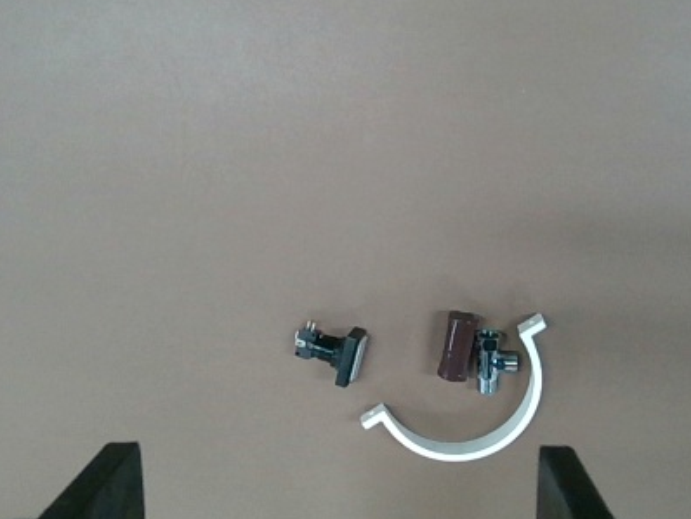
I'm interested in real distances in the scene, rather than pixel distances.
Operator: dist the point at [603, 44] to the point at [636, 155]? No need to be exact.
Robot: 10 centimetres
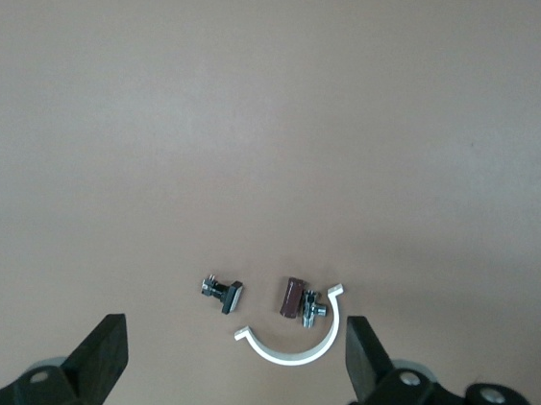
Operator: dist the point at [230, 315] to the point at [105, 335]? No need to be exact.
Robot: 53 centimetres
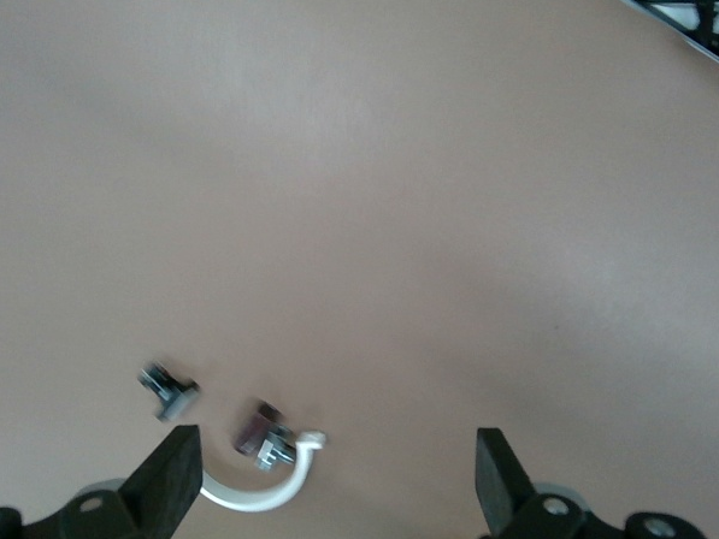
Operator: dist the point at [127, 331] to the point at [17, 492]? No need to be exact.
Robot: 29 centimetres
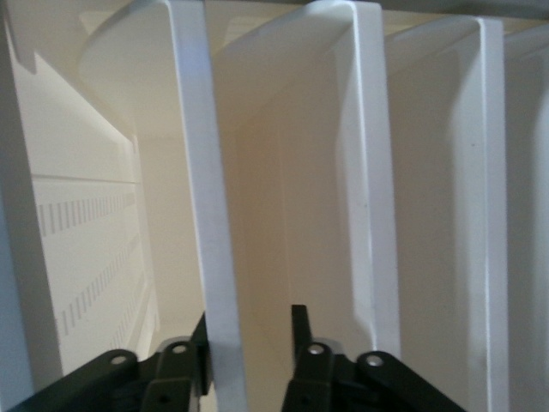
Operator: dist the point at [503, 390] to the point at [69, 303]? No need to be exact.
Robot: 22 centimetres
